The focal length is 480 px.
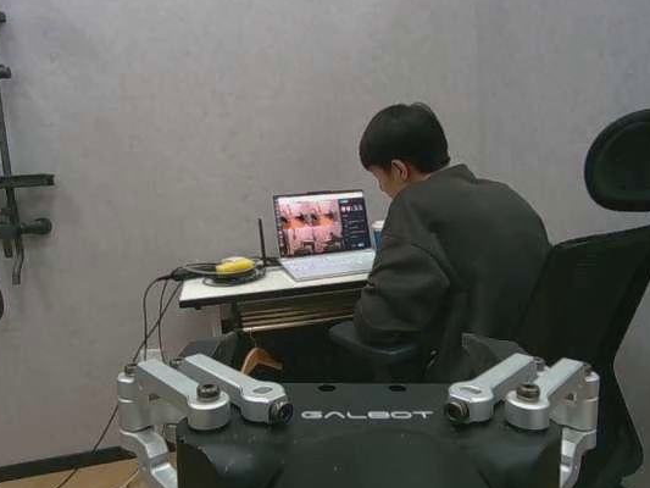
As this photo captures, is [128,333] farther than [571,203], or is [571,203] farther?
[128,333]

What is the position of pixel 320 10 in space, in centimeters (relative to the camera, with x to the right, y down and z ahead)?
(-1.8, -90.9, 183.0)

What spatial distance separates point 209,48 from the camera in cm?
176.1

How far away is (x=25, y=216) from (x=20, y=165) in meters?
0.182

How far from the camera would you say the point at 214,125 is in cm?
180.4

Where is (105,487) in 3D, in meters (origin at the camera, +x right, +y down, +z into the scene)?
(-0.795, 0.882, 1.741)

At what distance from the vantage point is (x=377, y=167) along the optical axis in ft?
3.874

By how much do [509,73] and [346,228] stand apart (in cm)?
85.7

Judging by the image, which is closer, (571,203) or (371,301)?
(371,301)

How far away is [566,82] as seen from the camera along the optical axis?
1.506m

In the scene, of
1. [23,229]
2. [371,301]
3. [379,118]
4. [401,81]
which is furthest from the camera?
[401,81]

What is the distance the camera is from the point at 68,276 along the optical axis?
1.762m

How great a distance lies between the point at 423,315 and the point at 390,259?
0.432 feet

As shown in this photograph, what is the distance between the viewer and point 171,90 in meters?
1.755

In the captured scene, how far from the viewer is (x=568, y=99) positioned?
59.35 inches

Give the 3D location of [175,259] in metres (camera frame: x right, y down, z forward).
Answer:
(-0.574, 0.058, 1.835)

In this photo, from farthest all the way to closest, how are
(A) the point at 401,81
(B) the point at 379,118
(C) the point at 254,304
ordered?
(A) the point at 401,81 → (C) the point at 254,304 → (B) the point at 379,118

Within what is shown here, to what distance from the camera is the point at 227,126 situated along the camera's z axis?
1814 mm

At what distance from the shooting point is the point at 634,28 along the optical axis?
4.104ft

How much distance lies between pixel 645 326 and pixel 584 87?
725 mm

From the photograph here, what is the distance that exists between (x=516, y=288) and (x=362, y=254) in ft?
2.666

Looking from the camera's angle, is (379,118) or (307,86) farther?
(307,86)

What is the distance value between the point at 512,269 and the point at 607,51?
82.6 cm
